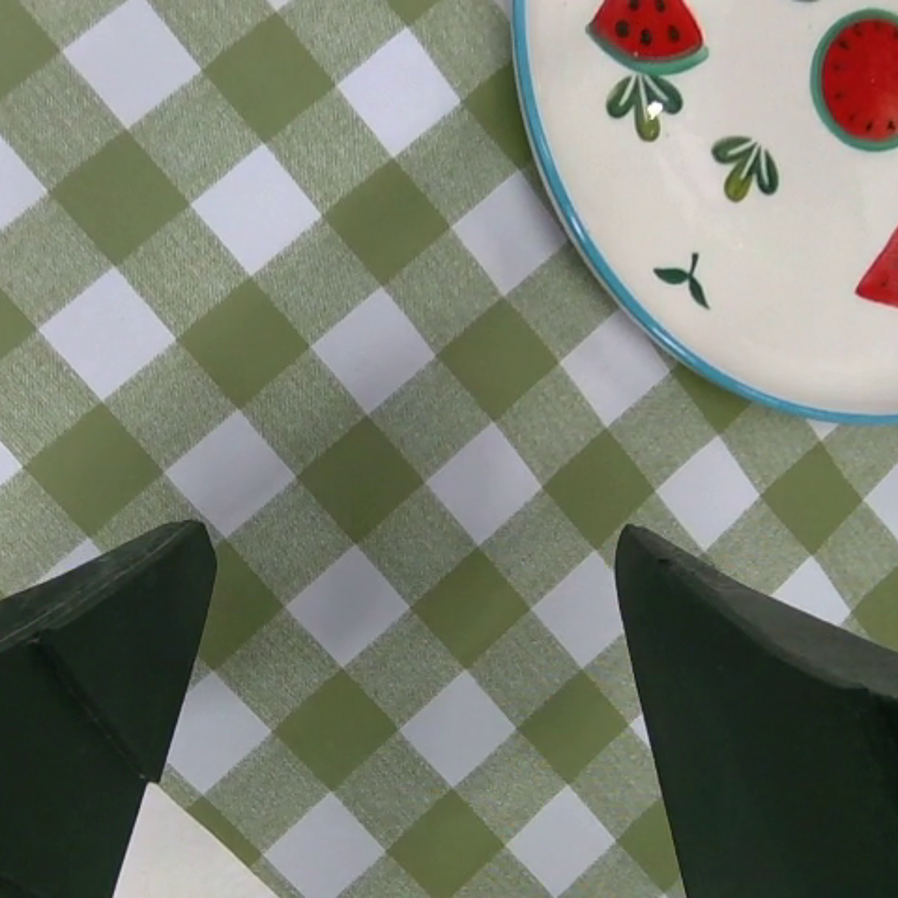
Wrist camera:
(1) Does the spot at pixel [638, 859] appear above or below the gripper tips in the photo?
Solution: Below
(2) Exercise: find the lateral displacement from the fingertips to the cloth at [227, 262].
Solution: 50 millimeters left
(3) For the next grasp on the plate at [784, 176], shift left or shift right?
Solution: Right
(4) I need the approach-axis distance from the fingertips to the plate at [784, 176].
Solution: Roughly 111 millimeters
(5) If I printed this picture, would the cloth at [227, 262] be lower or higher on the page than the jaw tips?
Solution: Higher
